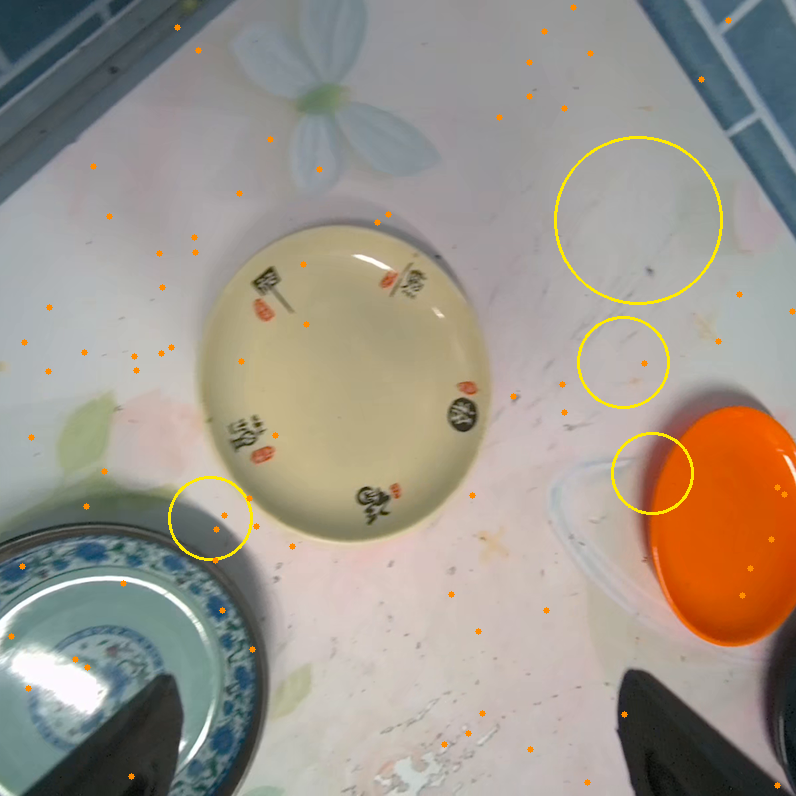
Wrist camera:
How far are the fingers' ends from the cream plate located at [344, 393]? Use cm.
16.8
